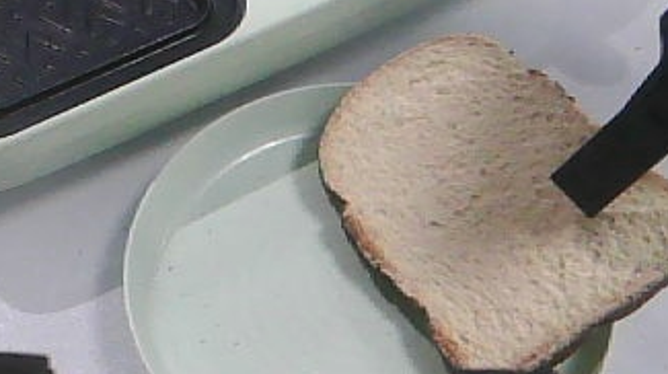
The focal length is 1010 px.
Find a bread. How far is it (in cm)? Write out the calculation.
Pixel: (442, 151)
Edges: (397, 60), (608, 321)
Span in pixels = sqrt((608 - 397)**2 + (321 - 60)**2) = 336 px
Real span ~ 13.5 cm
Depth = focal length * real span / span in pixels = 1010 * 13.5 / 336 = 40.6 cm
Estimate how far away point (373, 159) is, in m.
0.406
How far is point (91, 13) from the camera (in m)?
0.416
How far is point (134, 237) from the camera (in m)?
0.390
